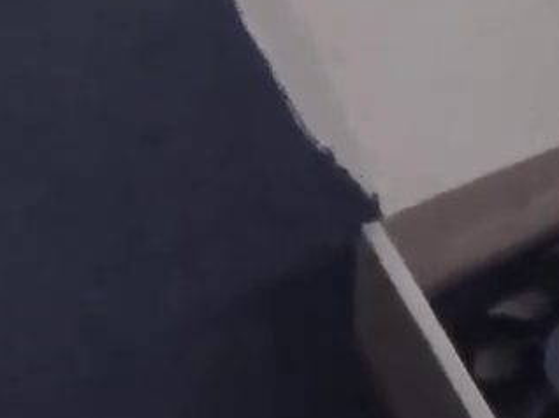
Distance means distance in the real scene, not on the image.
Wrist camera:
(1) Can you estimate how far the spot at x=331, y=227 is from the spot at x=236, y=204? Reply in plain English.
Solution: Looks like 39 millimeters.
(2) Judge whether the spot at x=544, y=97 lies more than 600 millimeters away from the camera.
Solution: No
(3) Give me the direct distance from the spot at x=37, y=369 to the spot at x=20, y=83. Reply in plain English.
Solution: Around 145 millimeters.
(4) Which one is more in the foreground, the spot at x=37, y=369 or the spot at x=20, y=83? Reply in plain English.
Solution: The spot at x=37, y=369 is nearer the lens.
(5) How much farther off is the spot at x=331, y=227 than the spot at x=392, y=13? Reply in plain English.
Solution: Depth difference is 84 millimeters.
